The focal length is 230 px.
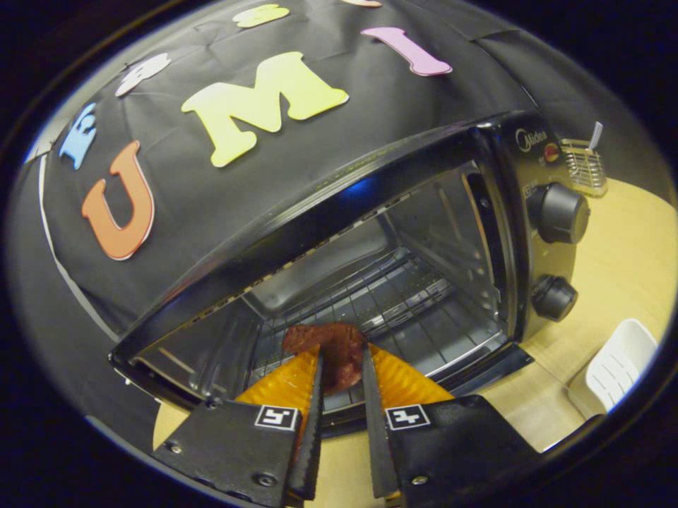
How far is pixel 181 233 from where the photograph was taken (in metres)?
0.426

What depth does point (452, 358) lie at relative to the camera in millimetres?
163

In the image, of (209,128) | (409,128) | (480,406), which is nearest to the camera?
(480,406)

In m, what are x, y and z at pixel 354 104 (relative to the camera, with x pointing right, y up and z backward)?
(0.034, 0.390, -0.416)

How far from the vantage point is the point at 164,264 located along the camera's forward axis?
17.13 inches

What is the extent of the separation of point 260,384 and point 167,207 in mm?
515

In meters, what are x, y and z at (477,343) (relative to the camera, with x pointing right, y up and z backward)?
(0.123, -0.089, -0.160)

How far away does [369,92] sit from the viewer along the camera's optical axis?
407mm

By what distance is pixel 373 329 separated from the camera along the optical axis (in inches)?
9.90

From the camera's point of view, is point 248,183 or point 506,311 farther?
point 248,183

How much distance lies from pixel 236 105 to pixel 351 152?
304mm

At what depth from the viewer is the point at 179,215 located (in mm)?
414

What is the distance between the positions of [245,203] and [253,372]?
0.360 meters

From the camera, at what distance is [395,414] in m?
0.060

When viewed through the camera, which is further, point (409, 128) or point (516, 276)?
point (409, 128)

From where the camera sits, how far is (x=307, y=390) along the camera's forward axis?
3.37 inches

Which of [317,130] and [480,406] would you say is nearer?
[480,406]

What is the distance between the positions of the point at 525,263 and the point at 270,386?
15.7cm

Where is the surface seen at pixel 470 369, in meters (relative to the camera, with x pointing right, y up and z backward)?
(0.110, -0.109, -0.144)

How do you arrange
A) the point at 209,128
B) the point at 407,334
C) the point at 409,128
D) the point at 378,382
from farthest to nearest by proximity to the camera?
the point at 409,128
the point at 209,128
the point at 407,334
the point at 378,382

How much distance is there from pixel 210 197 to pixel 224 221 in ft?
0.228

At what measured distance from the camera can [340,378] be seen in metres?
0.116

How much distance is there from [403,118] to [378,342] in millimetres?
539
